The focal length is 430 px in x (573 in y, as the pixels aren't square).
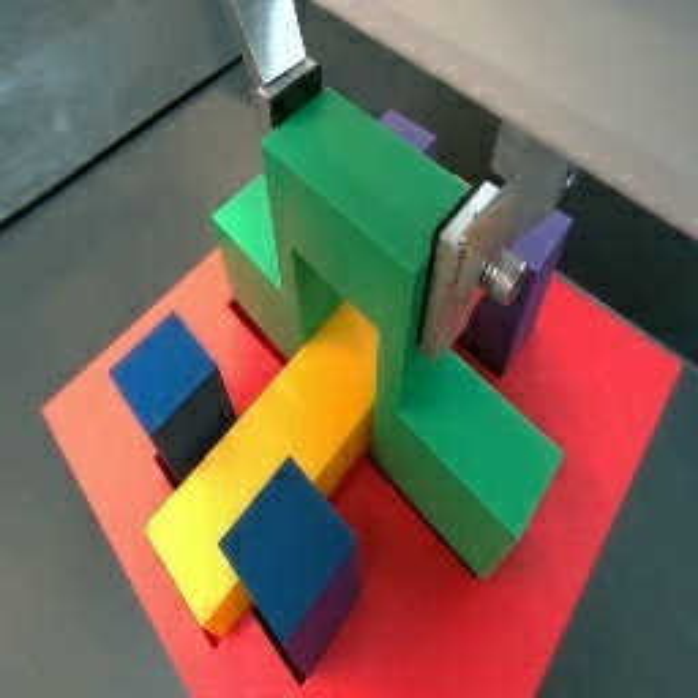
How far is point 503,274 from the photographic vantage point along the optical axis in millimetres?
110

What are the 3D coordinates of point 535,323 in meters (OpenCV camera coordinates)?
(0.101, -0.010, 0.221)

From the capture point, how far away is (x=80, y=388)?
0.724ft

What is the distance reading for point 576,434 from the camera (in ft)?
0.64

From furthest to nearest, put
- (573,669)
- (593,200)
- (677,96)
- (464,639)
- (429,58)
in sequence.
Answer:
1. (593,200)
2. (573,669)
3. (464,639)
4. (429,58)
5. (677,96)

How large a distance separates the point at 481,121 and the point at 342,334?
21.1cm

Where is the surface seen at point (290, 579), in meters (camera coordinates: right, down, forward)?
(-0.015, 0.050, 0.122)

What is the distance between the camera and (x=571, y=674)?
0.20m

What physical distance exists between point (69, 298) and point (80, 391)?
134 mm

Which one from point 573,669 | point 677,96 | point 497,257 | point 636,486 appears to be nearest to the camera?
point 677,96

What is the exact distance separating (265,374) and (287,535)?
0.10 meters

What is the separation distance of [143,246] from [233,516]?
0.25m

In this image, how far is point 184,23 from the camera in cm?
43.4

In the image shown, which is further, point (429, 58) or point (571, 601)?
point (571, 601)

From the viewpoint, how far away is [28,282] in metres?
0.33

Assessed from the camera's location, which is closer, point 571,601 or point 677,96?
point 677,96

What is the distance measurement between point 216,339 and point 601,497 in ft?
0.63

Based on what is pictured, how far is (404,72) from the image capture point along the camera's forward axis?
0.35m

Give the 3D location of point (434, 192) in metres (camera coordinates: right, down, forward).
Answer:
(0.027, -0.034, 0.123)

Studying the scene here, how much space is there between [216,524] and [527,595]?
0.400 feet

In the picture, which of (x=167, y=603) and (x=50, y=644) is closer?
(x=167, y=603)

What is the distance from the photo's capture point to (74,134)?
388mm

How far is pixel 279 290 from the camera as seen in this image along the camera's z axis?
0.18 meters
